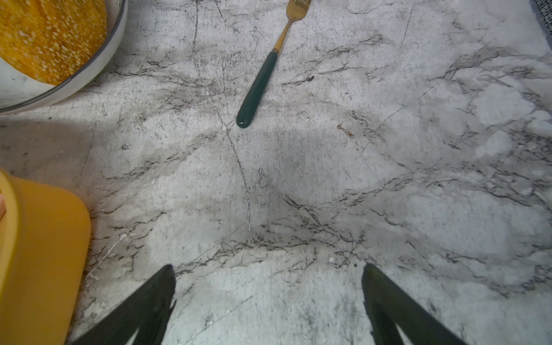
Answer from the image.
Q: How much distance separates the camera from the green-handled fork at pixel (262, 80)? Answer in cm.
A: 19.6 centimeters.
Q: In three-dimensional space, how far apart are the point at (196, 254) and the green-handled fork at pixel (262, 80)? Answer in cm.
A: 16.4 centimeters.
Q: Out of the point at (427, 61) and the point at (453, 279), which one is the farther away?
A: The point at (427, 61).
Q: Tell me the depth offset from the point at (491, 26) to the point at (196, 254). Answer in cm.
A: -5.3 centimeters.
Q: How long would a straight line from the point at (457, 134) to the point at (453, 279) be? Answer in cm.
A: 12.4 centimeters.
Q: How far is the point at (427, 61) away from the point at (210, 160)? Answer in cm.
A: 25.0 centimeters.
